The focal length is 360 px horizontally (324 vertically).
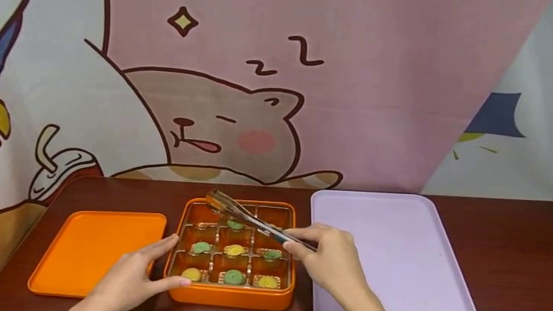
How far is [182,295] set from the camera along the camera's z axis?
1.603ft

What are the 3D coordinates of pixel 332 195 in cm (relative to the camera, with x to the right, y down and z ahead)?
(10.2, 8.4, 67.9)

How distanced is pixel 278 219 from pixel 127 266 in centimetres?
26.1

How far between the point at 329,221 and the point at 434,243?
170mm

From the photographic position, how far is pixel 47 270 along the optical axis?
506 millimetres

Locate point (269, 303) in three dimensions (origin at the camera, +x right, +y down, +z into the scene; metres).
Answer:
(-0.008, 0.220, 0.464)

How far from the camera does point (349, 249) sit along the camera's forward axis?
424 mm

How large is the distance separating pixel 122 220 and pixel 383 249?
0.453 meters

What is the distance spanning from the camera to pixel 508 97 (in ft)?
1.810

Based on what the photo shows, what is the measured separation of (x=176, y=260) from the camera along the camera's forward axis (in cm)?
50.3

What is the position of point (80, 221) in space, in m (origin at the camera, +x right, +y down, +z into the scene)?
(-0.347, 0.127, 0.592)

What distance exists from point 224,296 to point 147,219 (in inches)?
9.15

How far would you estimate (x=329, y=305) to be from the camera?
47.5cm

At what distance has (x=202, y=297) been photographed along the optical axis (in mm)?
479

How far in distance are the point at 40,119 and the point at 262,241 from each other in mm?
455

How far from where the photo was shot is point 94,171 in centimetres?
72.7

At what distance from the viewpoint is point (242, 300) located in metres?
0.466

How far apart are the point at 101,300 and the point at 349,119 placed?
1.483 ft
